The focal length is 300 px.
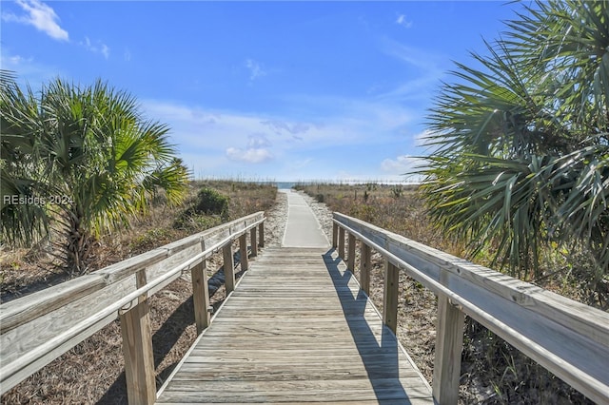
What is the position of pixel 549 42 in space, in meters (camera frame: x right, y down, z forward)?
(2.08, -1.36, 2.51)

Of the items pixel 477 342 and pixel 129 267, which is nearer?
pixel 129 267

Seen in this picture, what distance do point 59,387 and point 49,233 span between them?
287 centimetres

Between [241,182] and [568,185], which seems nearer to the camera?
[568,185]

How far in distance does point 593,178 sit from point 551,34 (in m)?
1.34

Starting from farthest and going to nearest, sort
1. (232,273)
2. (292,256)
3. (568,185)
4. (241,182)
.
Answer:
(241,182) → (292,256) → (232,273) → (568,185)

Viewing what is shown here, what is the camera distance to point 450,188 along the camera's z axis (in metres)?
2.78

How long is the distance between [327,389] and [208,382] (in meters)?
0.90

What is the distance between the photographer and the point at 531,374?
2367mm

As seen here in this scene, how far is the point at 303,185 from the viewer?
53.0 metres

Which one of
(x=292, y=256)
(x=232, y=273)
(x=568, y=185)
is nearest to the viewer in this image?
(x=568, y=185)

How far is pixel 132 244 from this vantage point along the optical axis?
6031 mm

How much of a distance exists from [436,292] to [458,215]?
1.11 m

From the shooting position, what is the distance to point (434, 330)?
10.5ft

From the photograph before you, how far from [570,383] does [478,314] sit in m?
0.52

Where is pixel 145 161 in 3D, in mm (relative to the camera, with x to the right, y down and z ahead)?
(-2658, -690, 4930)

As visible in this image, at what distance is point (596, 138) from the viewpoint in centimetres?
226

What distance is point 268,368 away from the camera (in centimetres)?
242

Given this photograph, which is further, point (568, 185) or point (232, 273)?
point (232, 273)

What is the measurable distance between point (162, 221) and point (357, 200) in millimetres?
10963

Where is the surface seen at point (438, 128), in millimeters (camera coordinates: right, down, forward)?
(1378, -760, 3047)

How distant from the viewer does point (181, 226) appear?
795cm

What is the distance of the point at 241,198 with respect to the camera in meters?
17.7
